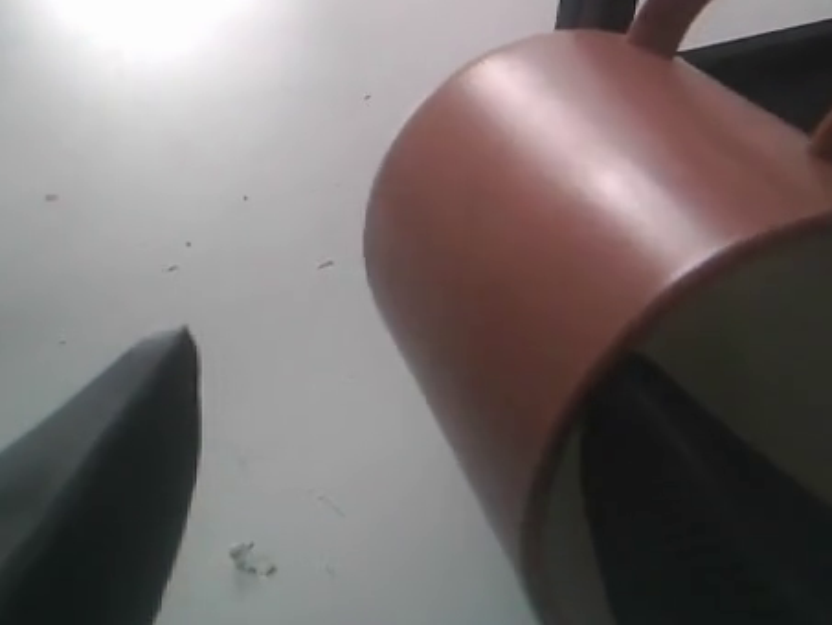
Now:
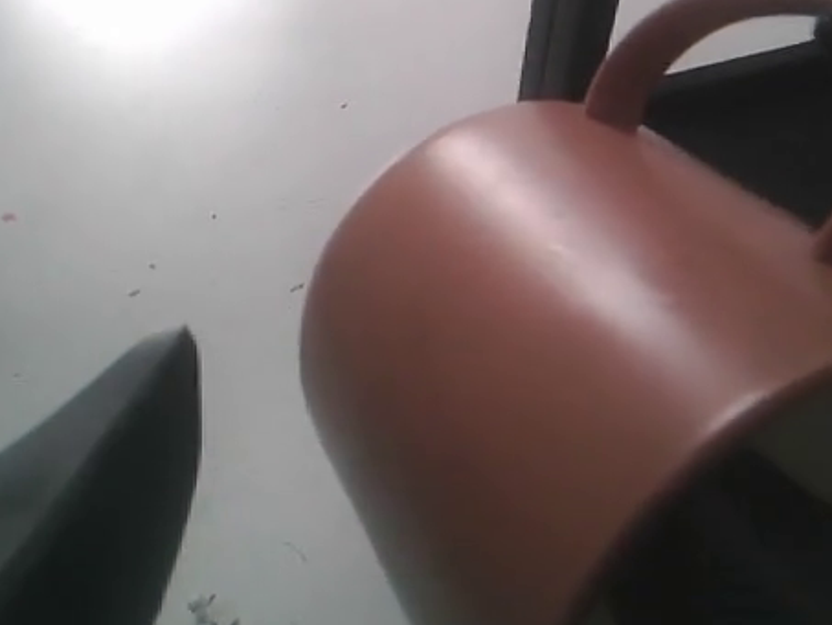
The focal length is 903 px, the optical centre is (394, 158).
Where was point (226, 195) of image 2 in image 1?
[256, 179]
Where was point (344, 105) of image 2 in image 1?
[367, 95]
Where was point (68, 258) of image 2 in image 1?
[106, 236]
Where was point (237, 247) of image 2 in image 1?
[267, 226]
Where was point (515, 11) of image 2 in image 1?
[530, 8]
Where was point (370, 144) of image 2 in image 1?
[392, 131]
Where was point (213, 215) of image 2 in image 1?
[244, 197]
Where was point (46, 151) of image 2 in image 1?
[83, 138]
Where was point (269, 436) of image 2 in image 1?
[301, 399]
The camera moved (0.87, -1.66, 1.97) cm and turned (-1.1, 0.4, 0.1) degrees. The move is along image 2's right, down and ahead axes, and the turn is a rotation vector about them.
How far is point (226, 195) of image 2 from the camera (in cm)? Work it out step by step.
Match in image 1: (256, 179)
Lens distortion: small
With the camera's turn undone = (256, 179) rotated by (1.1, -0.4, -0.1) degrees = (250, 162)
Parallax in y = 162 - 195 = -33 px
Pixels from centre = 162 - 158 = 4 px
Depth = (focal length * move down - pixels from centre * move ahead) / parallax = (903 * (-1.66) - 4 * 1.97) / (-33) = (-1498.98 - 7.88) / (-33) = -1506.86 / (-33) = 45.7 cm
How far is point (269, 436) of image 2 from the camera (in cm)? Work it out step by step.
Match in image 1: (301, 399)
Lens distortion: small
With the camera's turn undone = (301, 399) rotated by (1.1, -0.4, -0.1) degrees = (296, 381)
Parallax in y = 381 - 436 = -55 px
Pixels from centre = 381 - 158 = 223 px
Depth = (focal length * move down - pixels from centre * move ahead) / parallax = (903 * (-1.66) - 223 * 1.97) / (-55) = (-1498.98 - 439.31) / (-55) = -1938.29 / (-55) = 35.2 cm
